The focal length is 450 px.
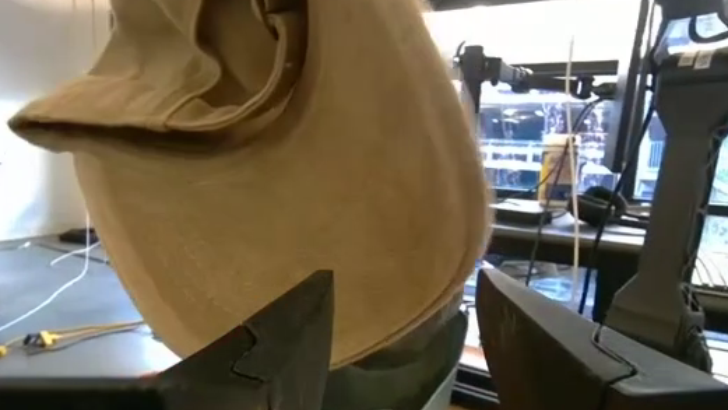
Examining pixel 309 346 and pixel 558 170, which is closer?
pixel 309 346

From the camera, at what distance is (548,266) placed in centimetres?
95.1

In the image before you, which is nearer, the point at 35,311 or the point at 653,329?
the point at 653,329

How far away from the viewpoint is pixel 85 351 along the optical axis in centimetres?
237.1

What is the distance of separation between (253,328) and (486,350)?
52 mm

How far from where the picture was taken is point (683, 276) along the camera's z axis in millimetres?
434

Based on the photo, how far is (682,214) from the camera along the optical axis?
0.44m

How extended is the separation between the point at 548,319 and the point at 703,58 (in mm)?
494

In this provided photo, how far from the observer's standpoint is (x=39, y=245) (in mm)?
3991

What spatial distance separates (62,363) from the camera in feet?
7.38

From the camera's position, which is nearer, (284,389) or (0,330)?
(284,389)

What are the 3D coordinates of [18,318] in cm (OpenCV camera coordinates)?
(-206.0, 67.5, 267.8)

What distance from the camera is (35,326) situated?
2.62m

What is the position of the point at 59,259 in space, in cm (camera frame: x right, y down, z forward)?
(-250.4, 44.8, 370.2)

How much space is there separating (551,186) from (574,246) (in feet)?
1.11

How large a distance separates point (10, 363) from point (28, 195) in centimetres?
174.3

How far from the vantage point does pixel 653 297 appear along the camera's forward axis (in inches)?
17.51
